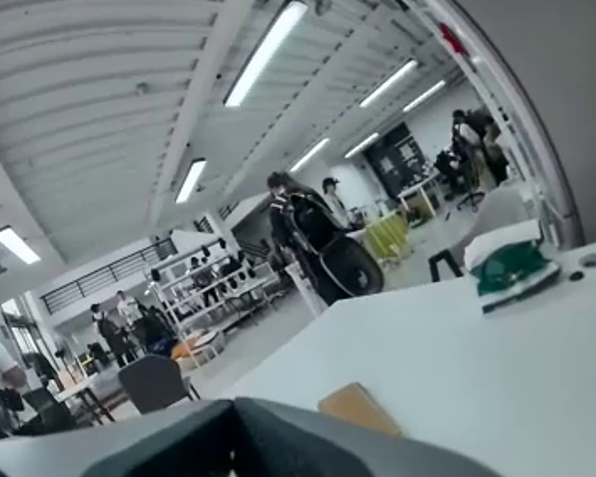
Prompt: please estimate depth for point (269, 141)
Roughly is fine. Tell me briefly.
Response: Point (269, 141) sits about 4.5 m away.

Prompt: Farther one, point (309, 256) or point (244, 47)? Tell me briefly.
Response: I think point (244, 47).

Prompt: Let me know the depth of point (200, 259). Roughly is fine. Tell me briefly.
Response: Depth: 4.3 m.

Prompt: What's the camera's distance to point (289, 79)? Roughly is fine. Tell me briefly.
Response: I'd say 3.3 m.

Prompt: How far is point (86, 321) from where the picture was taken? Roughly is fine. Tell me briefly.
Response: Its depth is about 3.7 m.

